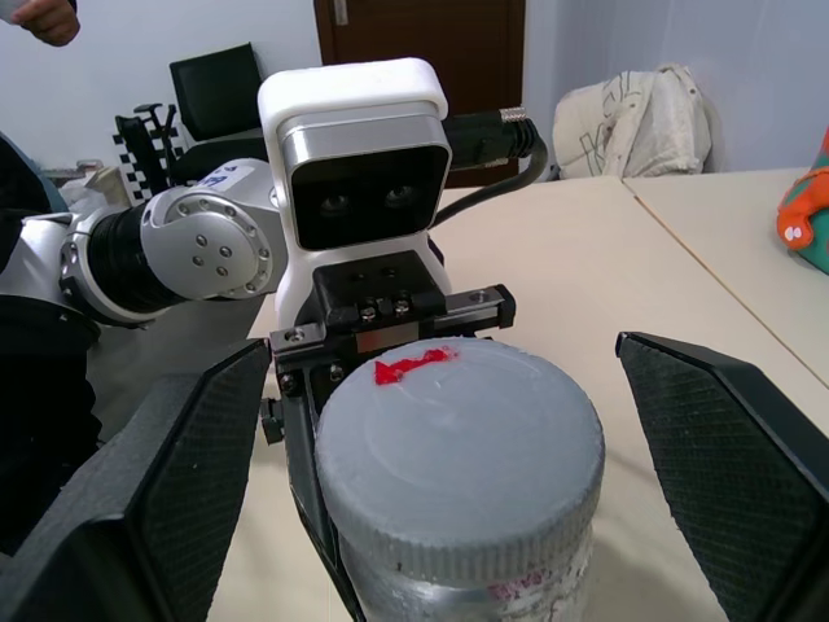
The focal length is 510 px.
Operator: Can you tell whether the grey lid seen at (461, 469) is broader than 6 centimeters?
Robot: No
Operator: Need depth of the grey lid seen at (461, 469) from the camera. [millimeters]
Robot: 77
